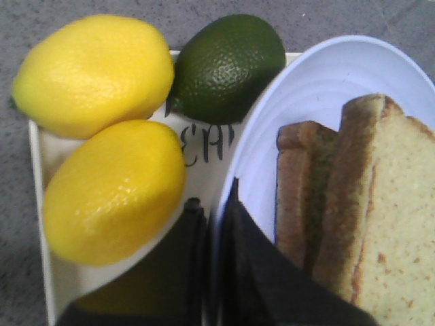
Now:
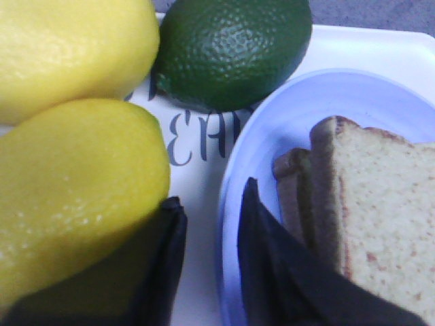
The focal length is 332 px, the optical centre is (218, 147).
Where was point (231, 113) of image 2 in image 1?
[227, 125]
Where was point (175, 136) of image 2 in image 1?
[185, 143]
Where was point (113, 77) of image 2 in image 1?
[145, 104]
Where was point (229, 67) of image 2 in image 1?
[225, 93]
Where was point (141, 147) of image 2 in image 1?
[166, 150]
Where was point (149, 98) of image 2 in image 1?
[165, 115]
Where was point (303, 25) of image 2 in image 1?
[277, 61]
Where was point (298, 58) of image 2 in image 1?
hidden
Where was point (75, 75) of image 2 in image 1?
[123, 104]
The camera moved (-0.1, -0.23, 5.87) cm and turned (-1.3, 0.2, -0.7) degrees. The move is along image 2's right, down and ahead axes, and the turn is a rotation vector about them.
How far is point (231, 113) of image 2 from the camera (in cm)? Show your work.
In image 1: (227, 125)
Lens distortion: small
Corrected for the turn = (227, 125) rotated by (1.3, -0.2, 0.7) degrees = (226, 118)
Shift in x = 226 - 231 = -5 px, too small to triangulate
Depth by eye ≈ 20.0 cm
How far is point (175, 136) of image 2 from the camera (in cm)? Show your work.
In image 1: (185, 143)
Lens distortion: small
Corrected for the turn = (185, 143) rotated by (1.3, -0.2, 0.7) degrees = (184, 135)
Shift in x = 184 - 175 = 9 px, too small to triangulate
Depth by eye ≈ 17.9 cm
